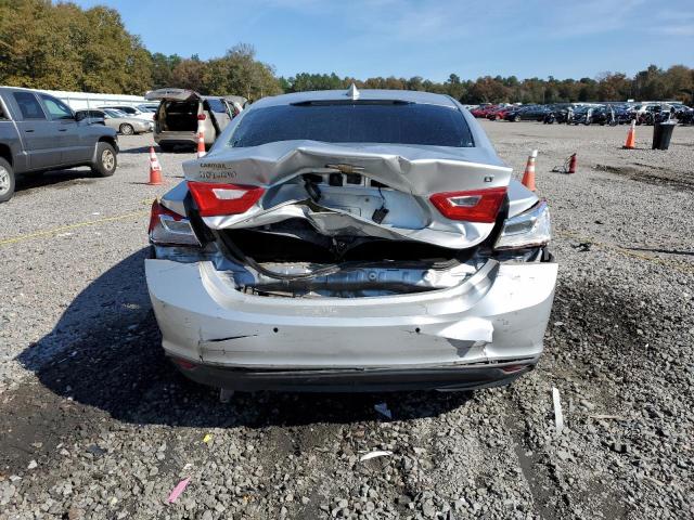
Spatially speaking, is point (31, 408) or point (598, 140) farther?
point (598, 140)

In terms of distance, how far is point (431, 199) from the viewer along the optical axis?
2174 mm

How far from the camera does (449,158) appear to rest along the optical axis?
2189mm

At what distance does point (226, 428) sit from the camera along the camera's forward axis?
2574 millimetres

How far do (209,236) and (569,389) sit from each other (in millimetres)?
2226

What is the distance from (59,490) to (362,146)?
2071 millimetres

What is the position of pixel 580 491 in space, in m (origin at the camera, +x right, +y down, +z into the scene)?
(1.01, 1.00, 2.14)

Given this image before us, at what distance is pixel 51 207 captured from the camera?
26.3 ft

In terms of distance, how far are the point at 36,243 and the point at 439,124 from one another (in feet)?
16.8

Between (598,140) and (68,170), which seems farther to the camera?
(598,140)

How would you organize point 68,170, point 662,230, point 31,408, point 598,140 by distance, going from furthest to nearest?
point 598,140
point 68,170
point 662,230
point 31,408

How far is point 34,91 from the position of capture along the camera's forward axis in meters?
9.05

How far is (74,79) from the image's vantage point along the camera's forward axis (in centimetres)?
5384

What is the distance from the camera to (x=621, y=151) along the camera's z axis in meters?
17.4

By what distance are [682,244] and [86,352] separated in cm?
630

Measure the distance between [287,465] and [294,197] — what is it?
1.26 m

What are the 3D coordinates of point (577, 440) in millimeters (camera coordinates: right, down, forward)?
(1152, 903, 2471)

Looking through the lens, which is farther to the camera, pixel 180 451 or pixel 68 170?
pixel 68 170

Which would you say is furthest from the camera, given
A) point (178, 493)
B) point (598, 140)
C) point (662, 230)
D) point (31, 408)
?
point (598, 140)

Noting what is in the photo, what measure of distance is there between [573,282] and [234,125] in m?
3.29

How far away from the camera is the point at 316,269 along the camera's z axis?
2.34 meters

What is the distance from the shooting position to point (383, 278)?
2.29 meters

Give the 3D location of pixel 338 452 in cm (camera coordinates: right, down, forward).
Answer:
(-4, 94, 241)
